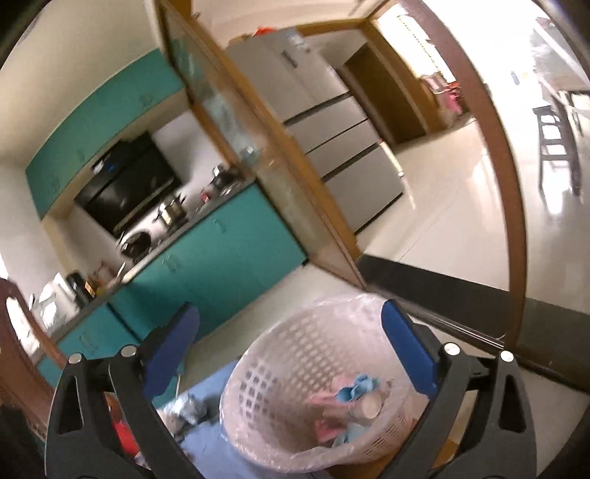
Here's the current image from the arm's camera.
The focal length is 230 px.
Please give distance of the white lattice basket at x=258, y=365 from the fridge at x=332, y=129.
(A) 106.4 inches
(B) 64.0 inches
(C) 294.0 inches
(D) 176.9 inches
(B) 64.0 inches
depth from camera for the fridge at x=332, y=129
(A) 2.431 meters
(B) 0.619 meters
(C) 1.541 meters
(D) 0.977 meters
(C) 1.541 meters
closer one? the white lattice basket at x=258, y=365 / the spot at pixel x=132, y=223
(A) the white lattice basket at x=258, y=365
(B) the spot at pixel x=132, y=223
(A) the white lattice basket at x=258, y=365
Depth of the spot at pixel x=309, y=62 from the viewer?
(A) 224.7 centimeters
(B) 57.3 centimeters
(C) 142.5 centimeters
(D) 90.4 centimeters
(C) 142.5 centimeters
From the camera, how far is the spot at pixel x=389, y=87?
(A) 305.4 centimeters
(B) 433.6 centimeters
(A) 305.4 centimeters
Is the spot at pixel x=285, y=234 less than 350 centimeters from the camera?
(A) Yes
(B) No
(A) Yes
